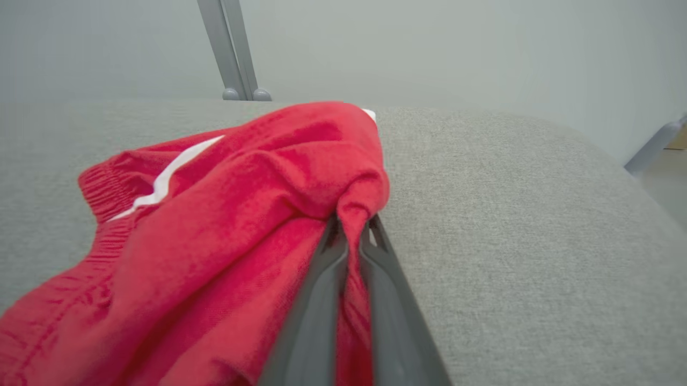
<question>What's the z-distance of the spot at (231, 39) from the camera?
Options: 155.1 centimetres | 88.7 centimetres | 50.8 centimetres</question>
<answer>50.8 centimetres</answer>
<question>How far apart, point to point, are the spot at (231, 39) and the spot at (543, 40)?
Options: 57.9 centimetres | 38.1 centimetres</question>
<answer>57.9 centimetres</answer>
<question>I need to know: is the spot at (74, 117) over 17 centimetres from the camera?
Options: No | Yes</question>
<answer>Yes</answer>
<question>Please tell me the depth of the spot at (417, 211) as seen from the camera.
Options: 18.5 centimetres | 37.5 centimetres</question>
<answer>18.5 centimetres</answer>
<question>Estimate the distance from the camera to the spot at (466, 226).
Options: 34.3 centimetres | 17.7 centimetres</question>
<answer>17.7 centimetres</answer>
